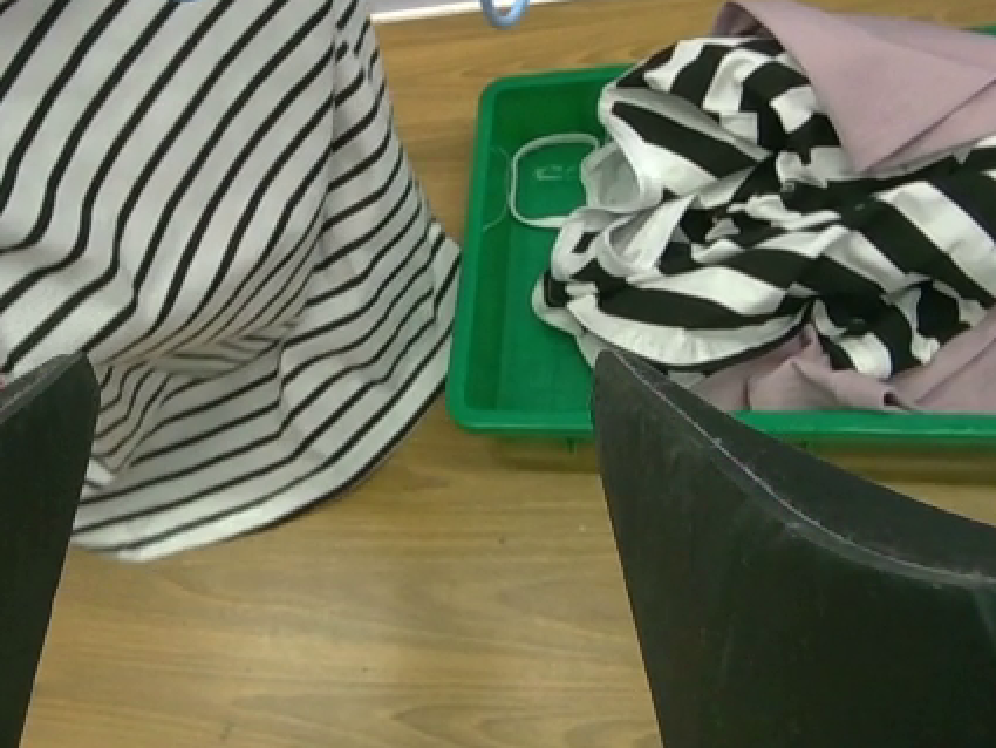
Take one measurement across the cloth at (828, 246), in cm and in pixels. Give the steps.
True size ≈ 20.5 cm
Endpoints: (826, 404), (831, 15)
Size in pixels = √((831 − 826)² + (404 − 15)²) = 389 px
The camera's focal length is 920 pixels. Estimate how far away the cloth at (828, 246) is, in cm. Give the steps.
Depth = focal length × true size ÷ size in pixels = 920 × 20.5 ÷ 389 = 48.5 cm
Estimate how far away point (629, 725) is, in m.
0.458
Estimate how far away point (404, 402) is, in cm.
57.0
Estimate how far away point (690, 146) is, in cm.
50.2
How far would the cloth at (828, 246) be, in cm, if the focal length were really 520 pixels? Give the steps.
Depth = focal length × true size ÷ size in pixels = 520 × 20.5 ÷ 389 = 27.4 cm
